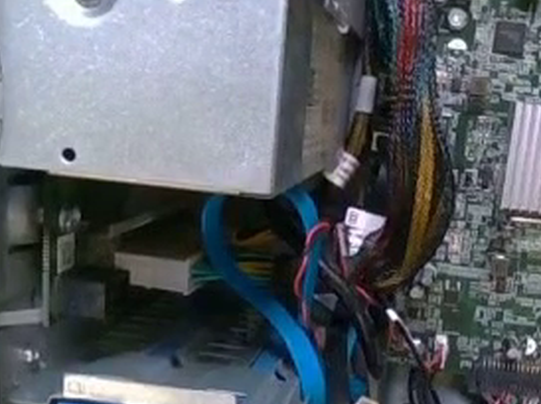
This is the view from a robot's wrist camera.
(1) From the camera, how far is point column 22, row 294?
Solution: 21 cm
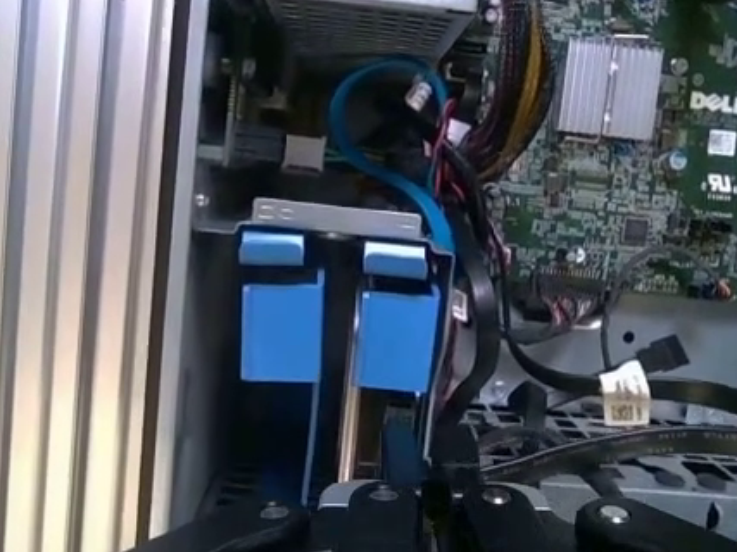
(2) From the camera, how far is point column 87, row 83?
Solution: 32 cm
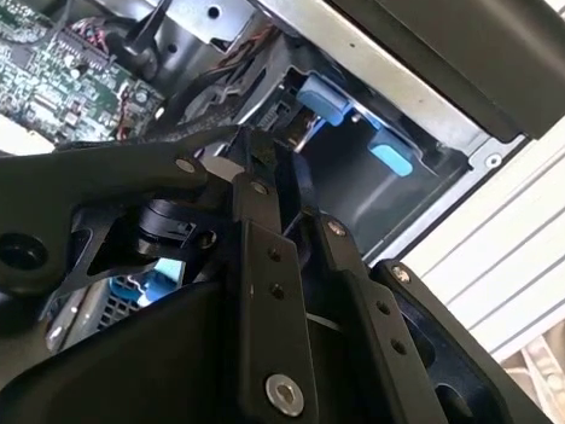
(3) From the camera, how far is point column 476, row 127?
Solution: 15 cm
